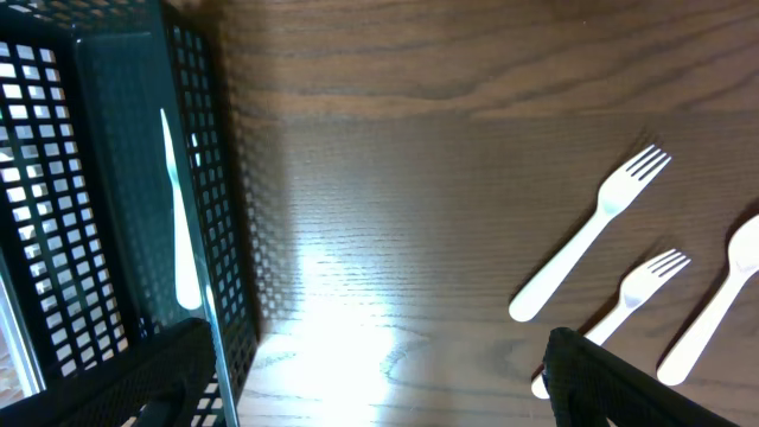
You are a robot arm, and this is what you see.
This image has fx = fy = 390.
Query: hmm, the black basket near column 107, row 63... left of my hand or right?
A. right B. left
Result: B
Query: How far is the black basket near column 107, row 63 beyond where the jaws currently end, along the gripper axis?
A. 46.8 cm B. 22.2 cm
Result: B
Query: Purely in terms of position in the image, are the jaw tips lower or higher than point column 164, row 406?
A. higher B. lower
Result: A
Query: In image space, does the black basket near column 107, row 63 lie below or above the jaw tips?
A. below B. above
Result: B
